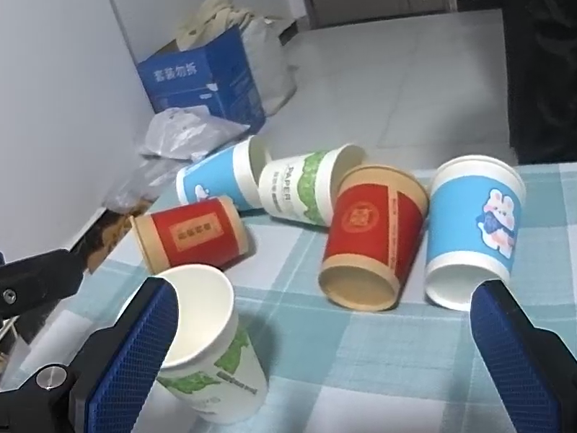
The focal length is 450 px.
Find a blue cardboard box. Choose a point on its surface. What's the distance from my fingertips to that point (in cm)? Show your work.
Where the fingertips would meet: pixel (329, 285), depth ≈ 12.9 cm
Blue cardboard box: pixel (213, 74), depth ≈ 136.9 cm
Ahead = object depth − fingertip depth = 136.9 − 12.9 = 124.0 cm
Right of the fingertips ≈ -35.9 cm
Down from the fingertips ≈ -31.7 cm
Total distance = √(ahead² + right² + down²) = √(124.0² + (-35.9)² + (-31.7)²) = 132.9 cm
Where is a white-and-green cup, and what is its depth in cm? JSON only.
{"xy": [213, 370], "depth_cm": 20.5}
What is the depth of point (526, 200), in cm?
34.5
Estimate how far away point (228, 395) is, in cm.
22.0
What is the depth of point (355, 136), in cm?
144.1
